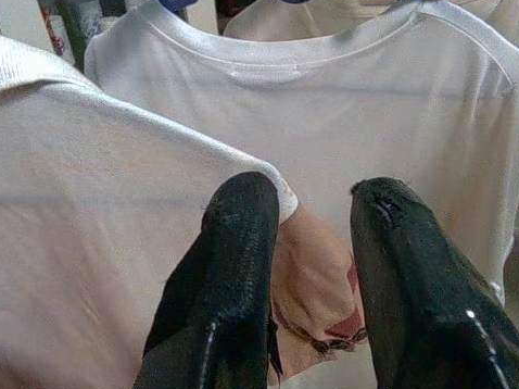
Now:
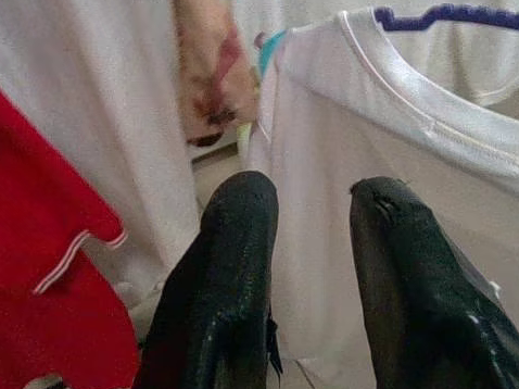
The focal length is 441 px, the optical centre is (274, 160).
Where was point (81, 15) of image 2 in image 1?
[112, 250]
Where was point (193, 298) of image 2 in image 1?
on the gripper
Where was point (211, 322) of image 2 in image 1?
on the gripper
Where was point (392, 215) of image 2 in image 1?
on the gripper
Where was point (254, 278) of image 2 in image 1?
on the gripper
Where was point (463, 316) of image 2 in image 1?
on the gripper
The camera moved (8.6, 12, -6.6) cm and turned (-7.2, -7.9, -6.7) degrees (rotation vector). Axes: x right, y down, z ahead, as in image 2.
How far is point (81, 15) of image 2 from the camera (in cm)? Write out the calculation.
Match in image 1: (112, 250)
Lens distortion: small
Corrected for the turn = (112, 250) rotated by (7.2, 7.9, 6.7) degrees = (174, 176)
Parallax in y = 176 - 15 = 161 px
Pixels from centre = 176 - 160 = 16 px
Depth = (focal length × move down - pixels from centre × move ahead) / parallax = (441 × 12 - 16 × (-6.6)) / 161 = (5292 - (-105.6)) / 161 = 5397.6 / 161 = 33.5 cm
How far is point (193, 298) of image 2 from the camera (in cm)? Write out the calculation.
Match in image 1: it moves with the camera, so can't triangulate
Depth by eye ≈ 6.3 cm
